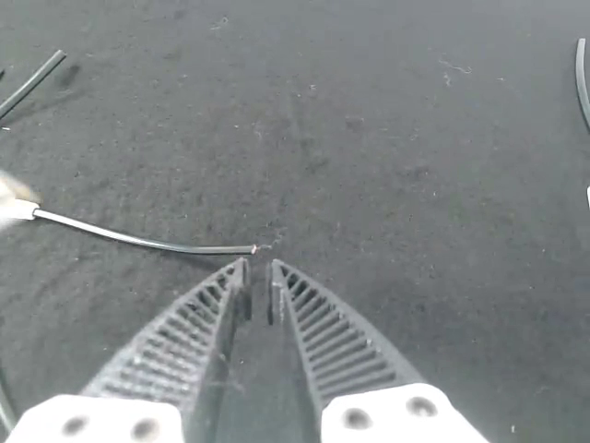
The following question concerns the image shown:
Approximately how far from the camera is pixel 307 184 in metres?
0.24

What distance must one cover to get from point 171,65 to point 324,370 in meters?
0.26

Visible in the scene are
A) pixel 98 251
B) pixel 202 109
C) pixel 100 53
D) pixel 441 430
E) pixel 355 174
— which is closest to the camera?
pixel 441 430

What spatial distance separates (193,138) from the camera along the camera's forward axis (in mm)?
256

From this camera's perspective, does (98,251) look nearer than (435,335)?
No

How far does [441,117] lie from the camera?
0.864ft

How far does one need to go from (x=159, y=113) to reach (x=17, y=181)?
0.09 m

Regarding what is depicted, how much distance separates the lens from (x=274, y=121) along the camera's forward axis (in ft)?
0.86

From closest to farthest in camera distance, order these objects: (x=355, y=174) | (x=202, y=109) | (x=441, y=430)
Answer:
1. (x=441, y=430)
2. (x=355, y=174)
3. (x=202, y=109)

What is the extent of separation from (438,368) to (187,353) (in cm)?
13.2

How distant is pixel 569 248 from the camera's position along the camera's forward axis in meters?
0.22

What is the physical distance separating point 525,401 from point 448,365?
0.03 meters

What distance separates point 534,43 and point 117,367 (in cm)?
34.1

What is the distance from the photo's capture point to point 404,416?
76mm

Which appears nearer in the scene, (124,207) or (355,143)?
(124,207)

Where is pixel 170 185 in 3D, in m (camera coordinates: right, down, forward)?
(-0.068, -0.017, 0.238)

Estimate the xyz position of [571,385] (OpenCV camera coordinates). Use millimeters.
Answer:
(123, 74, 182)

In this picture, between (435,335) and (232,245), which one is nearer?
(435,335)

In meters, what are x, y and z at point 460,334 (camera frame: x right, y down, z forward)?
(0.078, 0.055, 0.193)

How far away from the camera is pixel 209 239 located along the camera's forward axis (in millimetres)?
220

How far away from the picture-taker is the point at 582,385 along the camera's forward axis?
7.18 inches

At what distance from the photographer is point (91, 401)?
0.08 m

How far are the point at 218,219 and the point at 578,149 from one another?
21.7 centimetres
